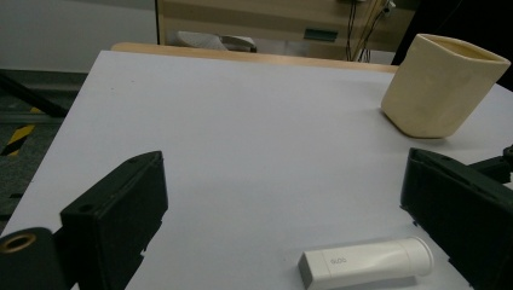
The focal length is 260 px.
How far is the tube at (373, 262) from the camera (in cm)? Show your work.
Actual span ≈ 9.2 cm
Edge pixels: (301, 273), (431, 255)
Apparent span = sqrt((431 - 301)^2 + (273 - 255)^2) = 131 px
Depth = focal length * actual span / apparent span = 260 * 9.2 / 131 = 18.3 cm
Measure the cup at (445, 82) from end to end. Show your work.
Actual span ≈ 13.8 cm
Edge pixels: (416, 137), (467, 42)
Apparent span = sqrt((467 - 416)^2 + (137 - 42)^2) = 108 px
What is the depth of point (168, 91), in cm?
32.7
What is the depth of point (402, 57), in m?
1.494
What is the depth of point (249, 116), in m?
0.316
